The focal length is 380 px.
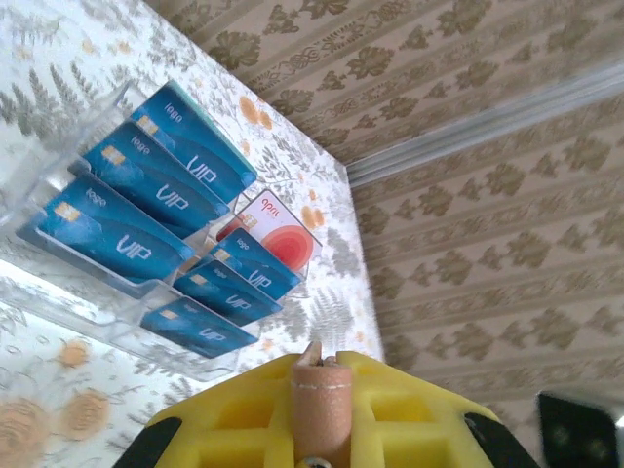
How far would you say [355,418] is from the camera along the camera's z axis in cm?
6.3

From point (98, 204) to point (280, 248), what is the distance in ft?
0.467

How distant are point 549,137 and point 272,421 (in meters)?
0.805

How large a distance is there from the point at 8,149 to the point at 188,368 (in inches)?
7.95

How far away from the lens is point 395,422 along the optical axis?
6.2cm

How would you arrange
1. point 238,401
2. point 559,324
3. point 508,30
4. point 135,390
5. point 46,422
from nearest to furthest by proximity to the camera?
point 238,401 → point 46,422 → point 135,390 → point 508,30 → point 559,324

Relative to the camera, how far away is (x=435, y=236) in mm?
767

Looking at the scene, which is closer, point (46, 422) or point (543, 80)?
point (46, 422)

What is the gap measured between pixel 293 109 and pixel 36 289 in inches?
19.38

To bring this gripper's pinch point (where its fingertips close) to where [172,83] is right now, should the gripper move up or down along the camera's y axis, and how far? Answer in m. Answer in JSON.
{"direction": "up", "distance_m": 0.122}

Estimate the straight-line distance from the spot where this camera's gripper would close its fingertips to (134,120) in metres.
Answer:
0.192

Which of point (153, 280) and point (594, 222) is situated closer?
point (153, 280)

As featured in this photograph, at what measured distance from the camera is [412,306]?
760 mm

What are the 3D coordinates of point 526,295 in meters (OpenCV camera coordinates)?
(0.372, 0.108, 0.667)

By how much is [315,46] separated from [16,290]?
445 millimetres

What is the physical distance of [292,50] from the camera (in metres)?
0.512

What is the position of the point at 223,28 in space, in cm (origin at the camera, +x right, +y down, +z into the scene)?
(-11.1, -25.0, 45.8)

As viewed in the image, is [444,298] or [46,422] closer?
[46,422]

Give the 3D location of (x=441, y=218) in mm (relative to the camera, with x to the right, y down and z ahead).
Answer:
(255, -32, 769)

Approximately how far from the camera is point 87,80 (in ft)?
1.003

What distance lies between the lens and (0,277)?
21.7cm

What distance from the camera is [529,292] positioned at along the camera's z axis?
665 mm

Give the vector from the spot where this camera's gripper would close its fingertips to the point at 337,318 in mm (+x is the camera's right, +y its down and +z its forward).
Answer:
(33, 95, 496)

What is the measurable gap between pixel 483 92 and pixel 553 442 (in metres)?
0.625

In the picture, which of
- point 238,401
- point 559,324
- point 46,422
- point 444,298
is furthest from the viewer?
point 444,298

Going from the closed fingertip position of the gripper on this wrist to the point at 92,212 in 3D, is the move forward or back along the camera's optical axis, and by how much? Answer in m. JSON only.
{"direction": "forward", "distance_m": 0.123}

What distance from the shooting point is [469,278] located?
720mm
